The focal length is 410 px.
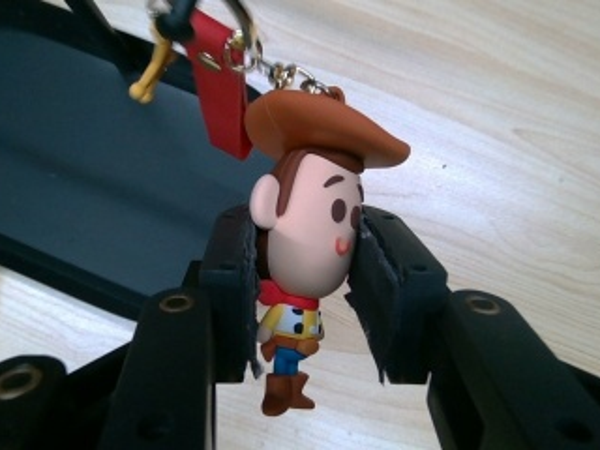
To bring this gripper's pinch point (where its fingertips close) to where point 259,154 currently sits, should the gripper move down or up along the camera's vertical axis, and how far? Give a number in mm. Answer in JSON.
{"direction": "up", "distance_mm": 53}

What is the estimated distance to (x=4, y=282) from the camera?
24.9cm

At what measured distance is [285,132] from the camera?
0.329ft

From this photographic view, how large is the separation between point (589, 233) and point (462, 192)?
0.085m

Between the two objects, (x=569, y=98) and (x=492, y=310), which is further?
(x=569, y=98)

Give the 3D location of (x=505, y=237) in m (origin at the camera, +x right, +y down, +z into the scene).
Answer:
(0.130, 0.008, 0.269)

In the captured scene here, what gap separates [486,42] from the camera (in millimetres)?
279

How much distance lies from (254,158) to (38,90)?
150mm

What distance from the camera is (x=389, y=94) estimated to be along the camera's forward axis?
27.2 centimetres

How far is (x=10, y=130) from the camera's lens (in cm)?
25.3

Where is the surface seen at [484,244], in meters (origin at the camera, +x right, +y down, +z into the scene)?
(0.117, 0.013, 0.268)

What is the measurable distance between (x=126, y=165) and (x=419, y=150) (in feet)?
0.623

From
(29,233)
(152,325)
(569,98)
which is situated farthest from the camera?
(569,98)

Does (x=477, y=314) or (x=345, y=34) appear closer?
(x=477, y=314)

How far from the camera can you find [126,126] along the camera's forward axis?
25.7 centimetres

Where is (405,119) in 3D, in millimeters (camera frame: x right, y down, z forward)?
(69, -69, 272)

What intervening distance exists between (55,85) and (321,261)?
0.827 feet

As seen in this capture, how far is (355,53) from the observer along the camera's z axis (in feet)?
0.896

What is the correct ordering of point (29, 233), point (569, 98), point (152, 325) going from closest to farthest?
point (152, 325), point (29, 233), point (569, 98)

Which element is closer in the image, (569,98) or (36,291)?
(36,291)

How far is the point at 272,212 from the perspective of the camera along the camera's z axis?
0.098 metres

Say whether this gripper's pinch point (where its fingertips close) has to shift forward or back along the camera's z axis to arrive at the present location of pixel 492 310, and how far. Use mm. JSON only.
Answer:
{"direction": "back", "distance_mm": 38}

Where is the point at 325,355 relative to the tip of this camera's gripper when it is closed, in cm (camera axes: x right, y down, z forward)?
(1.5, 7.3, 14.4)

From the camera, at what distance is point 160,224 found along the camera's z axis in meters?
0.255

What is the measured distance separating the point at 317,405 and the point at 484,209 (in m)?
0.164

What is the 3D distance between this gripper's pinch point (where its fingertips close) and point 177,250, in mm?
162

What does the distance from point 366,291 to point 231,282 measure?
1.32 inches
